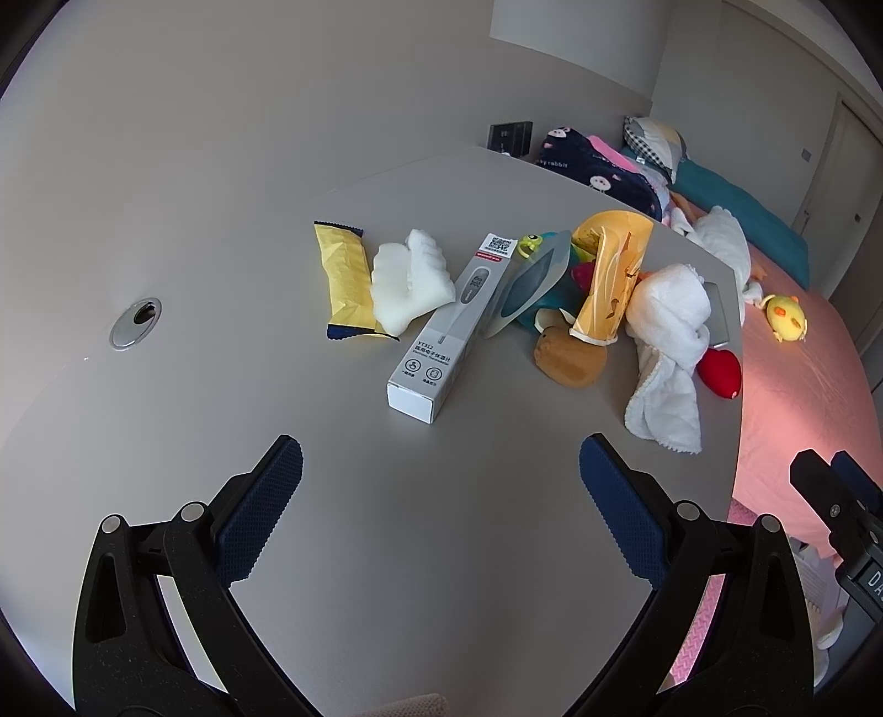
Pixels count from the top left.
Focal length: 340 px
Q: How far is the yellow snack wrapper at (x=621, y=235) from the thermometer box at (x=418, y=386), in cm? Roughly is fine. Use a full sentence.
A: The direct distance between the yellow snack wrapper at (x=621, y=235) and the thermometer box at (x=418, y=386) works out to 14 cm.
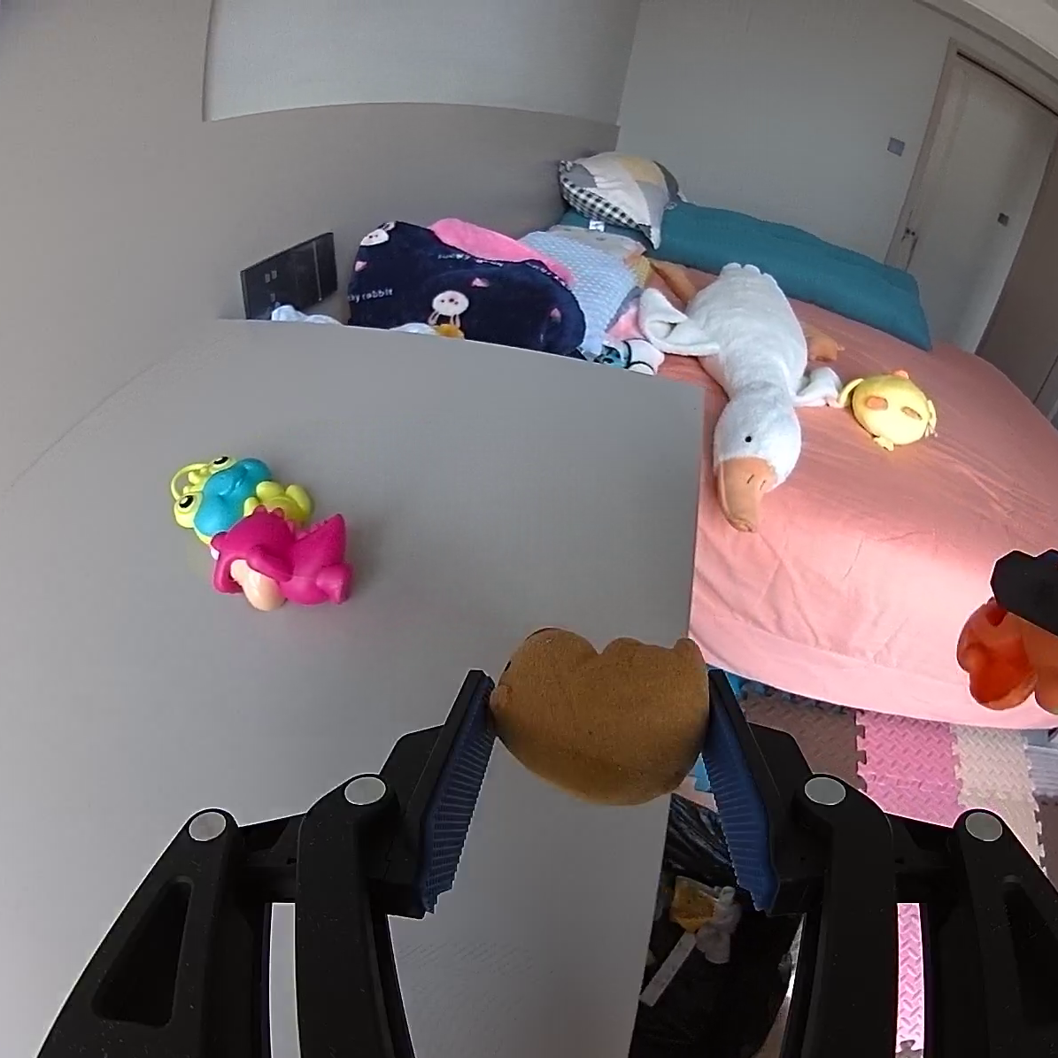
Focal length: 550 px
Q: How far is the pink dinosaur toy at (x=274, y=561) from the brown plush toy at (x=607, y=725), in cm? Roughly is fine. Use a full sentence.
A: The direct distance between the pink dinosaur toy at (x=274, y=561) and the brown plush toy at (x=607, y=725) works out to 16 cm.
